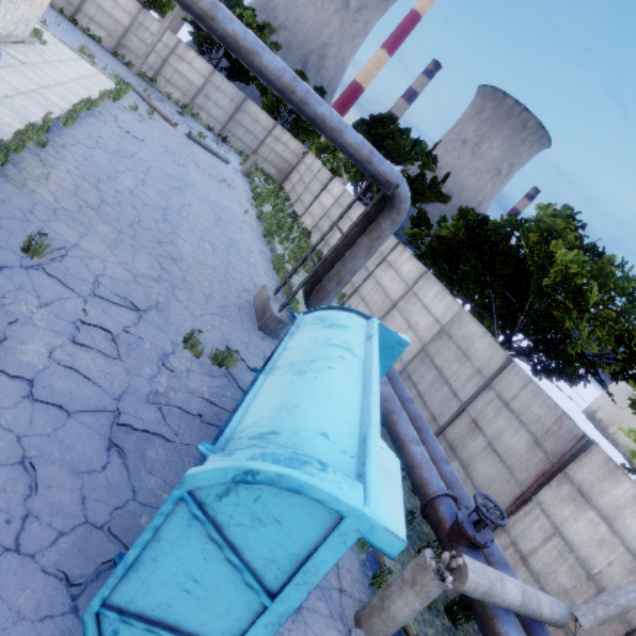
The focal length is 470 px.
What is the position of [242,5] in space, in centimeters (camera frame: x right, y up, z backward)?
(-627, 2612, -3661)

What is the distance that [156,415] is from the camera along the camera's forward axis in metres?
7.16

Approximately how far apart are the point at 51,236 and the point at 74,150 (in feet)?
17.8

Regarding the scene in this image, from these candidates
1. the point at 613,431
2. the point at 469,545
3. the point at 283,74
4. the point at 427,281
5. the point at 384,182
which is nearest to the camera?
the point at 469,545

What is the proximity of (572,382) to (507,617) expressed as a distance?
36.8 ft

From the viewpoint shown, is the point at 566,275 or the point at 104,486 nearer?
the point at 104,486

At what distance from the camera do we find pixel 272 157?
3653 centimetres

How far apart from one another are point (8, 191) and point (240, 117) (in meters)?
28.6

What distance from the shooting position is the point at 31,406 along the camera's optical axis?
229 inches

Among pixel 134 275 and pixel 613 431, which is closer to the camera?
pixel 134 275

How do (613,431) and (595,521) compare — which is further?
(613,431)

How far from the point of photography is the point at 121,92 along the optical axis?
2128 cm

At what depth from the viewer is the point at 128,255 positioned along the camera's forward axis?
10425 millimetres

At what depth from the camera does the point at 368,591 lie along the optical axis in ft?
25.0

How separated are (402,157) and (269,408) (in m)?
29.5

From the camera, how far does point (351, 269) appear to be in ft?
39.9

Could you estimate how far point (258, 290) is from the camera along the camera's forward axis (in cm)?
1461

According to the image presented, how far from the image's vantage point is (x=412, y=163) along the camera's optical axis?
103 ft

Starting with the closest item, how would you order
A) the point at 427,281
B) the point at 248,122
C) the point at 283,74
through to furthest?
the point at 283,74, the point at 427,281, the point at 248,122

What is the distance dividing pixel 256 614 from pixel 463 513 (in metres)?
5.55

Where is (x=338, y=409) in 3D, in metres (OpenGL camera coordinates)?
(0.22, -0.94, -5.03)

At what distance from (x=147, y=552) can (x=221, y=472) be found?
1.00 m

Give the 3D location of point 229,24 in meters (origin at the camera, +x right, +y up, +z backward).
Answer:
(-1.75, 5.83, -8.73)
